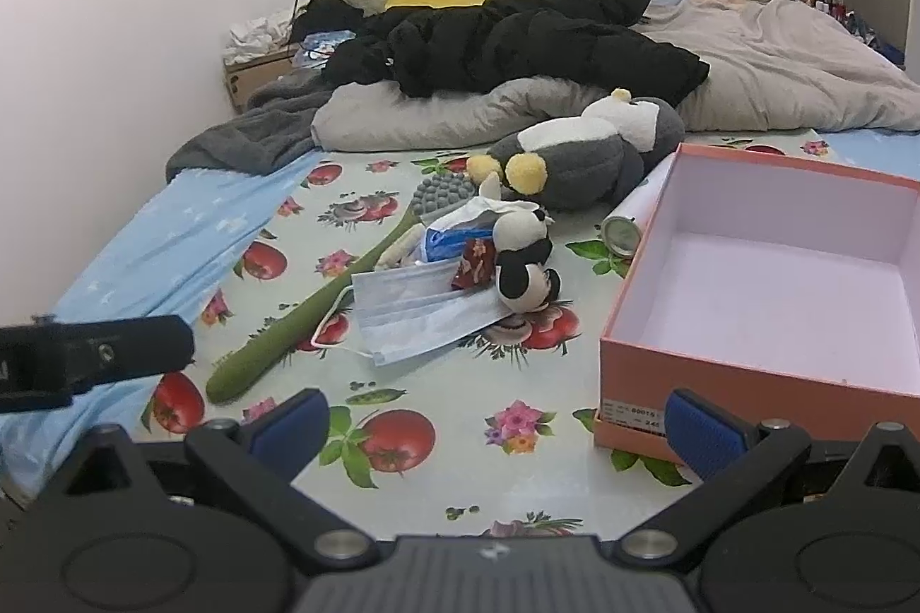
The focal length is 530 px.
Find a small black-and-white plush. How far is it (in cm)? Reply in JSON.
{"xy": [526, 285], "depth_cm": 50.0}
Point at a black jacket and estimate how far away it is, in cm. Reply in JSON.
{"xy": [565, 24], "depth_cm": 81.5}
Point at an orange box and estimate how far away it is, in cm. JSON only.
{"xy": [805, 292], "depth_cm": 49.8}
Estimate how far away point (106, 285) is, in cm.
69.8
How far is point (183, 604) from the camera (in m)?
0.043
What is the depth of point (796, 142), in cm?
77.8
